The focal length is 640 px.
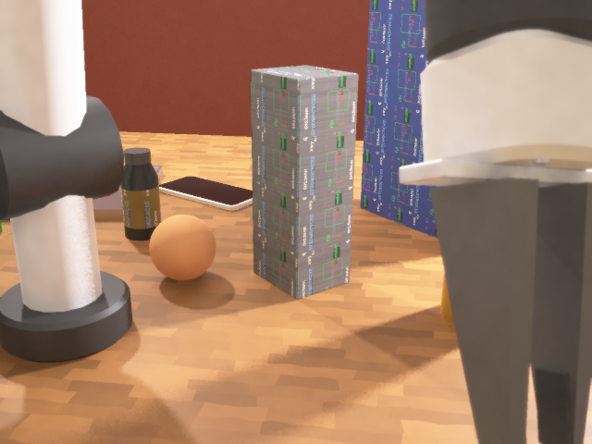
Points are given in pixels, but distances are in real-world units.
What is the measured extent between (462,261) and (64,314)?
1.244 ft

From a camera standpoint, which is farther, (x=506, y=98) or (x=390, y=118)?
(x=390, y=118)

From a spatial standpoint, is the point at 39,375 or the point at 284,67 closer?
the point at 39,375

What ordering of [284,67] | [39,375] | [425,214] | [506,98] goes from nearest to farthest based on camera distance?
[506,98], [39,375], [284,67], [425,214]

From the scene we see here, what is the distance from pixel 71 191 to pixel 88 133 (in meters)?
0.046

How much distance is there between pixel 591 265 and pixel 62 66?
37.2cm

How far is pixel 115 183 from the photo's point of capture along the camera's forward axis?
51.6 cm

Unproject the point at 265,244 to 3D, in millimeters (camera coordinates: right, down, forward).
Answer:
(-30, 23, 642)

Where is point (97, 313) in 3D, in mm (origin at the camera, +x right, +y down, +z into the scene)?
(-160, 73, 517)

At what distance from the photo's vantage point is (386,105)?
2.594ft

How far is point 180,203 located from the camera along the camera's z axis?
2.897ft

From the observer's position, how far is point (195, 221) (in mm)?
636

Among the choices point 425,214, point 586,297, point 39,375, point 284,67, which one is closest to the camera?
point 586,297

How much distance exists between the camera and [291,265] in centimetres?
61.2

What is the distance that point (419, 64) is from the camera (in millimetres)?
735

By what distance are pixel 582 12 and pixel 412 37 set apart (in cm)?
54.3

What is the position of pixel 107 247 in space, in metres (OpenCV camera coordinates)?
(-0.215, 0.029, 0.734)

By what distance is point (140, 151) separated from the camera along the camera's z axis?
0.734m

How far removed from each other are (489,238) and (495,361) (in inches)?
1.69

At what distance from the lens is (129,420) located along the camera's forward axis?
17.54 inches

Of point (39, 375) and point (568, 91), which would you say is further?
point (39, 375)

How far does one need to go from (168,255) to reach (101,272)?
0.065m

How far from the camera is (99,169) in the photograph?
0.496 meters
